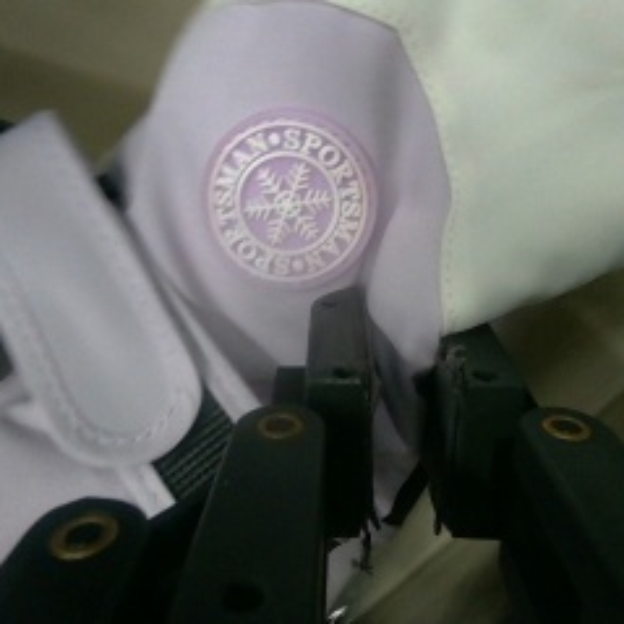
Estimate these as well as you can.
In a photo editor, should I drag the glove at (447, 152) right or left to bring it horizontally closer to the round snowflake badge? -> left
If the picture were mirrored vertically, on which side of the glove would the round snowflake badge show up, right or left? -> left
